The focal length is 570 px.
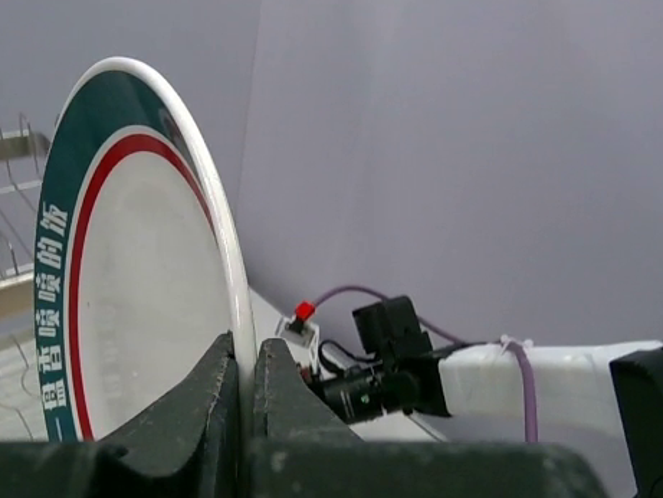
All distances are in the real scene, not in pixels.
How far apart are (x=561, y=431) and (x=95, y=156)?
72.4cm

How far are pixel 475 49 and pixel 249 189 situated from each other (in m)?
0.49

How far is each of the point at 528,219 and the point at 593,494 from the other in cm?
70.0

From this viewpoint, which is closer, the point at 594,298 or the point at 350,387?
the point at 350,387

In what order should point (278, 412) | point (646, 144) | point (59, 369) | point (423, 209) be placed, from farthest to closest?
point (423, 209) → point (646, 144) → point (59, 369) → point (278, 412)

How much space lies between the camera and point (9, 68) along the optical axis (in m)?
0.66

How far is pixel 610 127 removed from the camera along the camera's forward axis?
0.61m

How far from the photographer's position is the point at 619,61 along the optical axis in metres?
0.59

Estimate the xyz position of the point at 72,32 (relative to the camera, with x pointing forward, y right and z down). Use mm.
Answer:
(699, -327, -274)

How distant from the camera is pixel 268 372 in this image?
0.364 ft

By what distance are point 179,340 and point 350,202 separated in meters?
0.69

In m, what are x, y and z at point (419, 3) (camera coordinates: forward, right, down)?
(0.707, 0.103, -0.293)

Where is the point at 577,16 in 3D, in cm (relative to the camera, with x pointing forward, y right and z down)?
(60.0, 24.2, -23.0)

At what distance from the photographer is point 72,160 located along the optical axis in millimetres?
229

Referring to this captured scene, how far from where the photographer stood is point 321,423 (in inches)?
3.39

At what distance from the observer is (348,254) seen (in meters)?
0.91

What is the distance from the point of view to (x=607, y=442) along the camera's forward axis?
0.72 meters

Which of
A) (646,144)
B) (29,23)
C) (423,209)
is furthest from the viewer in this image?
(423,209)

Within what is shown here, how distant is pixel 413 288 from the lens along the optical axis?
2.771ft

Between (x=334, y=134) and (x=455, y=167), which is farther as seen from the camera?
(x=334, y=134)

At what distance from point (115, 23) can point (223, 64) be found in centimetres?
19.4

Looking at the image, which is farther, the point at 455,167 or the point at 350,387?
the point at 455,167

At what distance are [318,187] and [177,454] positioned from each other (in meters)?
0.85
